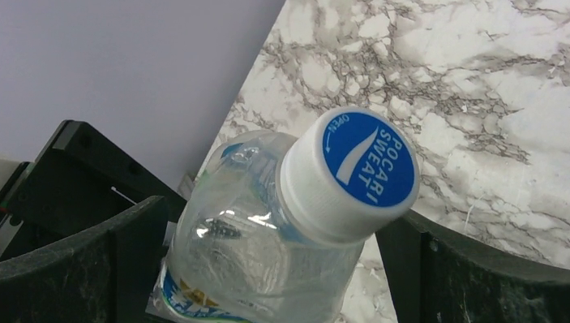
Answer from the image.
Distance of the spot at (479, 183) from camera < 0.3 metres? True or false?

False.

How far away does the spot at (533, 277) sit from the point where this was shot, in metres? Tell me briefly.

The estimated depth of the spot at (533, 277) from the camera is 0.063 metres.

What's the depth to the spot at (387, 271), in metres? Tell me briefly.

The depth of the spot at (387, 271) is 0.132 metres.

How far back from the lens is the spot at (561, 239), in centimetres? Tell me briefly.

The spot at (561, 239) is at a depth of 31.1 centimetres.

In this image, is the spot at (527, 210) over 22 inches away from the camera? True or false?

False.

